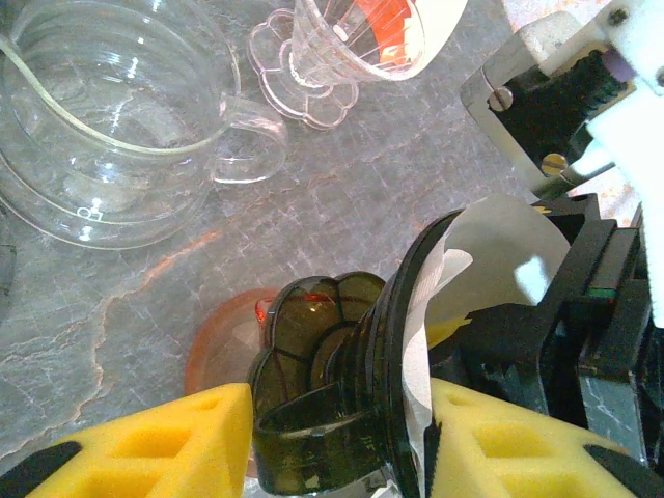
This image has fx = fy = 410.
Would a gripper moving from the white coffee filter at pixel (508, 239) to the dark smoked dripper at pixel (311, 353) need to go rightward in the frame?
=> no
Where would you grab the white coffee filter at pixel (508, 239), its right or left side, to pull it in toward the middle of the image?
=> left
